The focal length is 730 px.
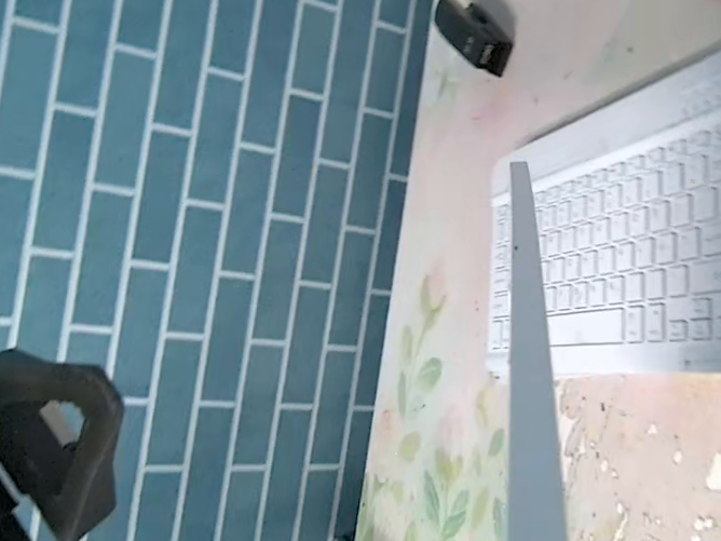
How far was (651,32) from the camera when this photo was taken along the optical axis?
1.388 ft

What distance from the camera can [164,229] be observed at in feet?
2.533

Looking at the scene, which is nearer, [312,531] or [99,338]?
[99,338]

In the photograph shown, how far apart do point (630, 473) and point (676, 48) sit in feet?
0.773

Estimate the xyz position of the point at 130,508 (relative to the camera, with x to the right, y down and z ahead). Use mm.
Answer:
(-215, 215, 791)

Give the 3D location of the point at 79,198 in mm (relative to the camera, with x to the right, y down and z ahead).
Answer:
(-253, -66, 747)

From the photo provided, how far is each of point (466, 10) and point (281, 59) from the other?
233mm

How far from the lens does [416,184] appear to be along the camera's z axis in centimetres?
76.0

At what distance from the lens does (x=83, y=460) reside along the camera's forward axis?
0.245m

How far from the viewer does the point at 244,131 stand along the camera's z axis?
30.90 inches

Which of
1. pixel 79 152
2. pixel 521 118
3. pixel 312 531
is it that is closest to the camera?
pixel 521 118

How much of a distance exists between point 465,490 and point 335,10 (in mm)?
491

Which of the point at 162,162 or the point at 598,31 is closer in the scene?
the point at 598,31

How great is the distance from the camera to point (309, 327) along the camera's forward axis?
2.718 ft

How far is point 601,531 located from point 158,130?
1.800 feet

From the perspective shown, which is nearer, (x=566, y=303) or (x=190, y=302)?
(x=566, y=303)

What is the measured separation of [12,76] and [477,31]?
422 millimetres

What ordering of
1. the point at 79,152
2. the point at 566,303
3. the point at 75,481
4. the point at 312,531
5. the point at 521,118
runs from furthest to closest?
the point at 312,531
the point at 79,152
the point at 521,118
the point at 566,303
the point at 75,481

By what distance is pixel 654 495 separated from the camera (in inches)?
15.19

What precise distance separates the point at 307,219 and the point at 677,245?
1.674 feet

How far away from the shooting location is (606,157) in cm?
41.9

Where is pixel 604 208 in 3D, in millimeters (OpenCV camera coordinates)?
(148, -34, 415)

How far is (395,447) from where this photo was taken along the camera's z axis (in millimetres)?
736
